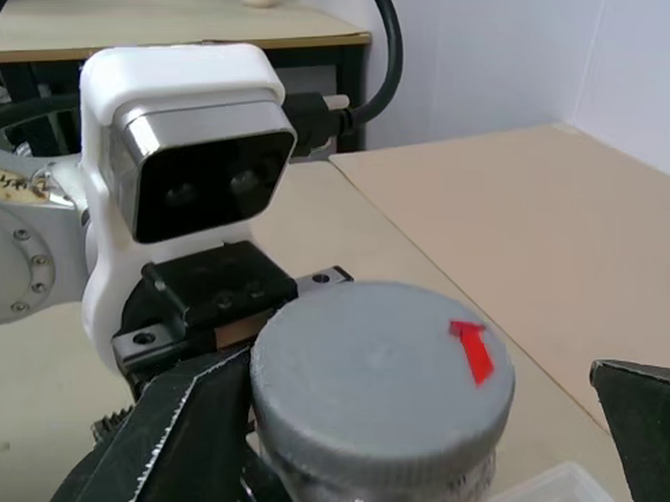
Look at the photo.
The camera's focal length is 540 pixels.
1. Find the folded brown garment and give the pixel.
I can't tell, because I don't see any folded brown garment.
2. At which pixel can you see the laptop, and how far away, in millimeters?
This photo doesn't show any laptop.
3. Does this frame include the lid?
yes
